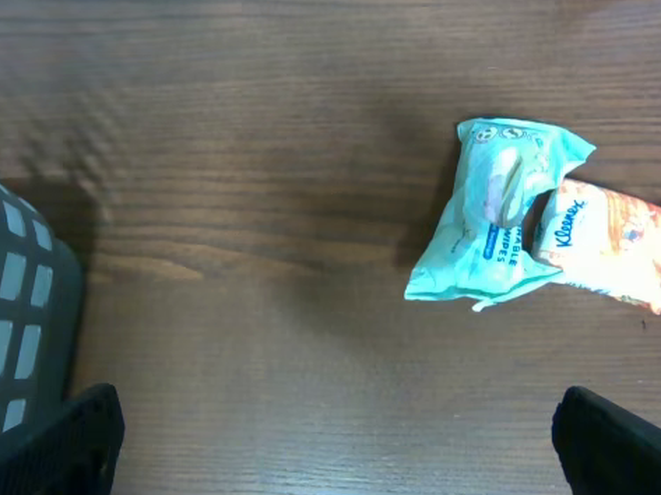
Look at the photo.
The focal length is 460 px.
> How much higher or lower than the tool line is the pale green snack packet located at 519,158, as seen by the wrist camera? Answer in a sentence.
In the end effector frame, the vertical misalignment between the approach axis and the pale green snack packet located at 519,158 is 0.4 inches up.
> How far is the teal packet located at 475,264 from the end of the gripper fingers? Reply in plain English.
Distance from the fingertips to the teal packet located at 475,264: 6.0 inches.
> How far does the arm still need to advance before the fingertips are even with the pale green snack packet located at 519,158? Answer in a sentence.
The approach depth from the fingertips to the pale green snack packet located at 519,158 is about 6.5 inches.
> How far should the hand move laterally to line up with the pale green snack packet located at 519,158? Answer in a sentence.
Centering the tool tip on the pale green snack packet located at 519,158 calls for a sideways translation of 3.9 inches to the right.
